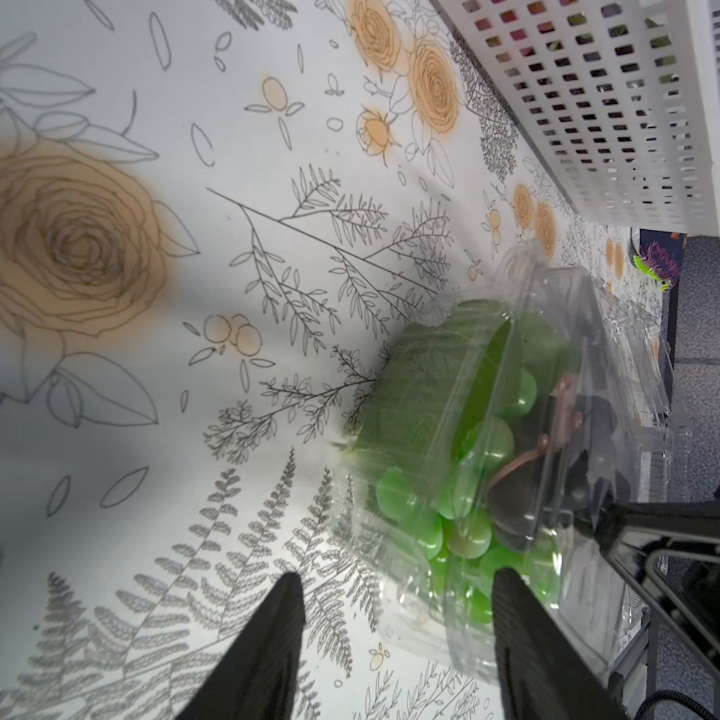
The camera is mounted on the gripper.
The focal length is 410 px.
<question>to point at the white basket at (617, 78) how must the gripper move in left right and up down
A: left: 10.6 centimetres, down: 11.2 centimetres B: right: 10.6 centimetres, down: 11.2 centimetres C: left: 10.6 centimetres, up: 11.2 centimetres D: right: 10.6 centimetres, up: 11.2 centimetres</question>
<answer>D</answer>
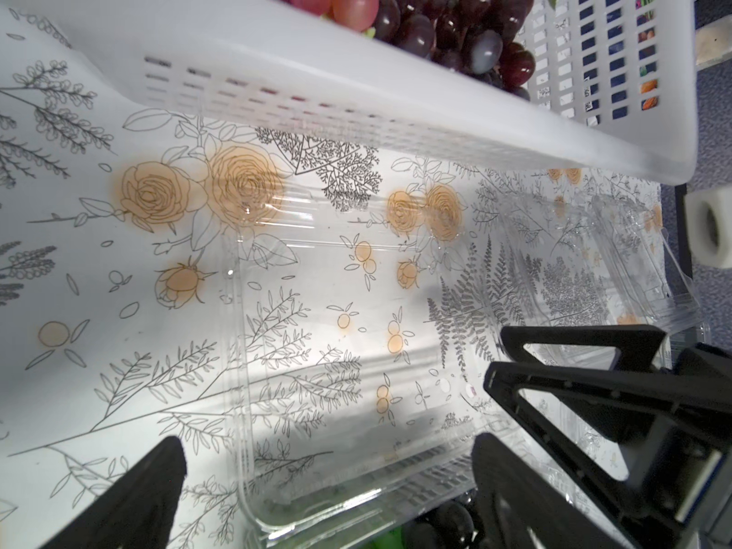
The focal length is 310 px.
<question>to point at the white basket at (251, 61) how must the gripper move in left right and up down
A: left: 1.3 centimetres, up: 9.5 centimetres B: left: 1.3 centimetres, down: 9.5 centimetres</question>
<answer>A</answer>
